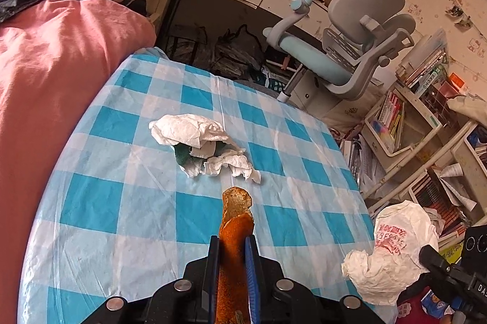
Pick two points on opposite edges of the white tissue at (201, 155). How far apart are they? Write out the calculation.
Real size ≈ 6.7 cm
Endpoints: (185, 172), (225, 132)
Apparent size = √((225 - 185)² + (172 - 132)²) = 57 px
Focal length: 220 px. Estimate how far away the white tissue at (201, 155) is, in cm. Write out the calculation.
Depth = focal length · real size / apparent size = 220 · 6.7 / 57 = 25.9 cm
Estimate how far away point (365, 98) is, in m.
0.829
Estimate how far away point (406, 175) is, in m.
0.728
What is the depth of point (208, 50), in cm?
120.8
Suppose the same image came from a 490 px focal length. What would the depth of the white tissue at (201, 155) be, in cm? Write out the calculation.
Depth = focal length · real size / apparent size = 490 · 6.7 / 57 = 57.6 cm
